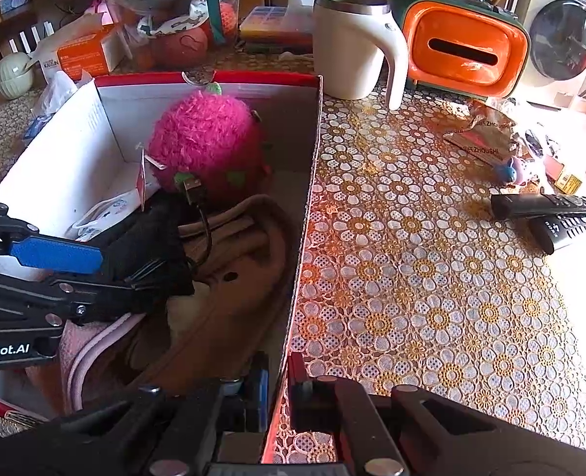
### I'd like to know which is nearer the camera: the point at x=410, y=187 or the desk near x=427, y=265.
The closer one is the desk near x=427, y=265.

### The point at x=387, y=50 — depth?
The camera is 14.0 inches from the point at x=387, y=50.

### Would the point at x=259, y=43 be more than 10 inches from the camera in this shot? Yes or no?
yes

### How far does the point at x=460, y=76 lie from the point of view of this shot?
Somewhere near 17.1 inches.

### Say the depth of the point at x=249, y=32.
The camera is 19.7 inches from the point at x=249, y=32.

